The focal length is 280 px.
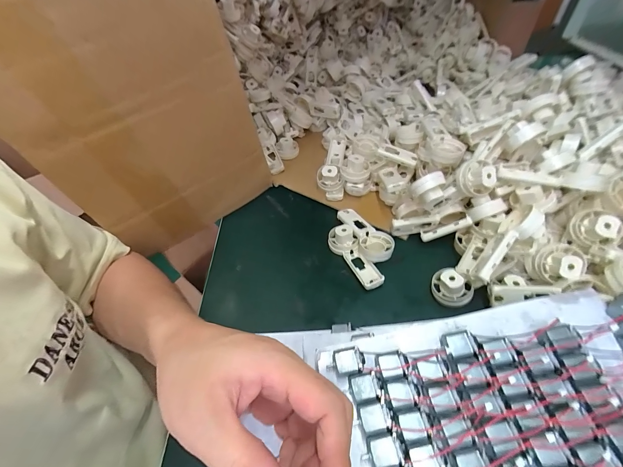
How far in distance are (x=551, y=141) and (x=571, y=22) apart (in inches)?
29.24

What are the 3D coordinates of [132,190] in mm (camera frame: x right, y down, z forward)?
(-198, -47, 313)

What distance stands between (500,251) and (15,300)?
37.2 cm

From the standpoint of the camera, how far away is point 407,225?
349mm

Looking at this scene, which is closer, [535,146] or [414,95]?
[535,146]

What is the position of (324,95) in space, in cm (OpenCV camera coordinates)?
(2.5, -25.8, 52.5)

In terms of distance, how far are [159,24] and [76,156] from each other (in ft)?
0.471

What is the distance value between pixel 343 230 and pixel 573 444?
9.90 inches

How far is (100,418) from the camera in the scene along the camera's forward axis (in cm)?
22.7

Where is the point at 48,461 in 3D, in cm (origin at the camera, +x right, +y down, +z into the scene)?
(-17.8, 15.4, 19.1)

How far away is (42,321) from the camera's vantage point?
18.9 cm

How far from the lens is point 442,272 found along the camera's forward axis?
0.981 feet

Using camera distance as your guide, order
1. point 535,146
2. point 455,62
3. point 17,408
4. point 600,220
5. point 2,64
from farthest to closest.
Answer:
1. point 455,62
2. point 535,146
3. point 600,220
4. point 2,64
5. point 17,408

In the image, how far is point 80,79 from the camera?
234 mm

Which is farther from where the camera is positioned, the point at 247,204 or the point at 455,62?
the point at 455,62

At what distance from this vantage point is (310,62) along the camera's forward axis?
0.596 meters

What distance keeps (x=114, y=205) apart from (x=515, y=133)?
447 millimetres

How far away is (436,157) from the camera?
0.351 m

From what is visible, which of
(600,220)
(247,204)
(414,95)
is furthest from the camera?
(414,95)

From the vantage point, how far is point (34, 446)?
0.181 metres

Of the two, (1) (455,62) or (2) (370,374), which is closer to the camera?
(2) (370,374)

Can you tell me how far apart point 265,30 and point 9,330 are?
64.5cm

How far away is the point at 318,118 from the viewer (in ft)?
1.684
